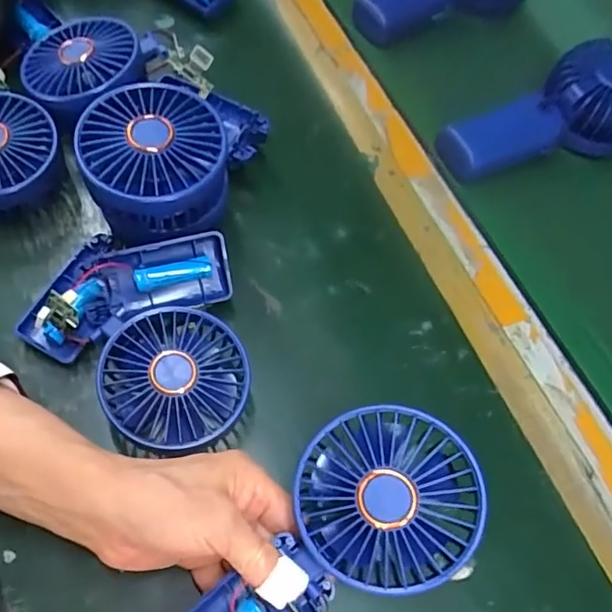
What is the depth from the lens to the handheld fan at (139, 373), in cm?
34.8
